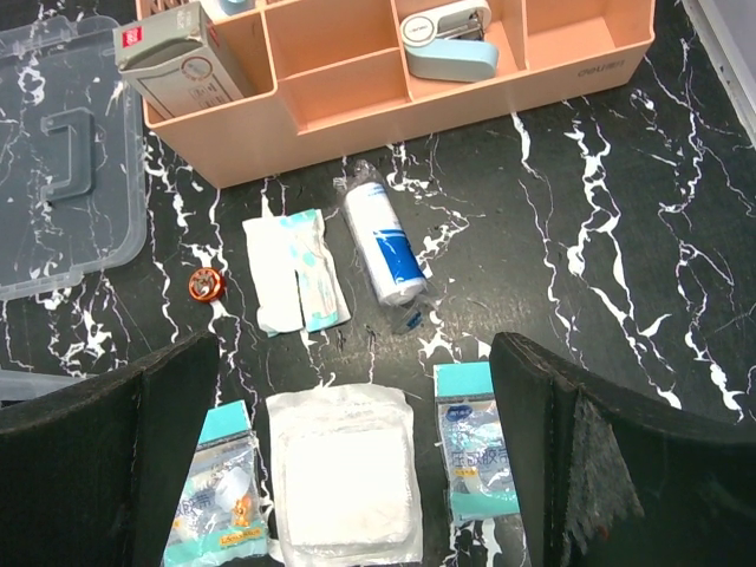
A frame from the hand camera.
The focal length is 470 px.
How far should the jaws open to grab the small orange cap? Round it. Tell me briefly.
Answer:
Best guess: 0.03 m.
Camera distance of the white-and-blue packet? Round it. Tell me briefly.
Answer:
Around 0.33 m.
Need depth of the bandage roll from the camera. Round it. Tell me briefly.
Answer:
Maybe 0.30 m.
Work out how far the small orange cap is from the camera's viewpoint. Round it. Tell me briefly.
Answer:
Around 0.34 m.
